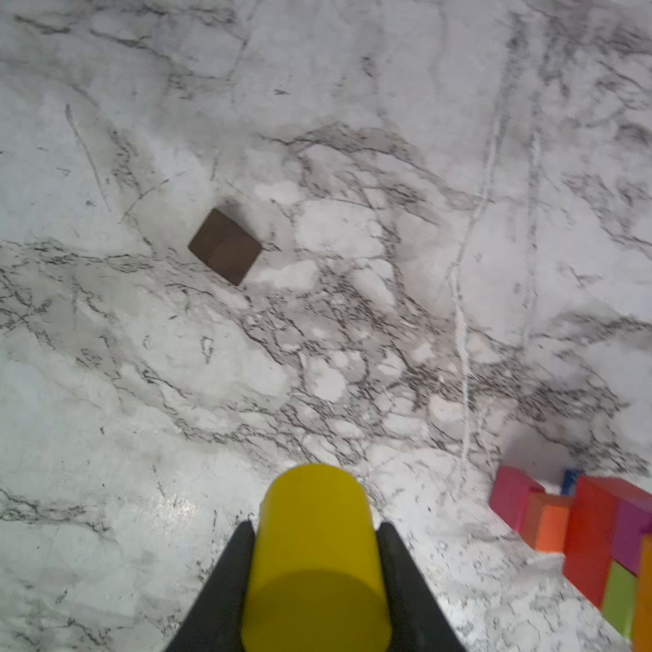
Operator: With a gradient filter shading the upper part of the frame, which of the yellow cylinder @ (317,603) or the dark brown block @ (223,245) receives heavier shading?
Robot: the dark brown block
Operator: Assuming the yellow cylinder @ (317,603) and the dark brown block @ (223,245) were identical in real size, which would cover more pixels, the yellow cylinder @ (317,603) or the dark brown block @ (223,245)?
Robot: the yellow cylinder
